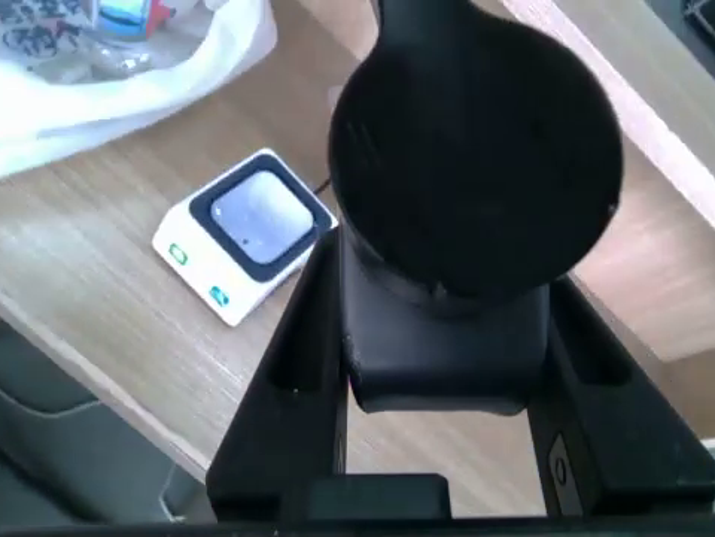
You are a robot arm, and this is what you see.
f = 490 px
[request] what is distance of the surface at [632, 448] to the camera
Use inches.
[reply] 2.7
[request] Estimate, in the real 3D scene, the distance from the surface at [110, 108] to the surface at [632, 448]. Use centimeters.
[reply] 39.1
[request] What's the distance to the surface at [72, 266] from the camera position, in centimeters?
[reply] 37.1
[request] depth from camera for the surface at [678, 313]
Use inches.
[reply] 23.1
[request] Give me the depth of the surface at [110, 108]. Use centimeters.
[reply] 35.9
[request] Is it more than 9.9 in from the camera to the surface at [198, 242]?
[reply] Yes
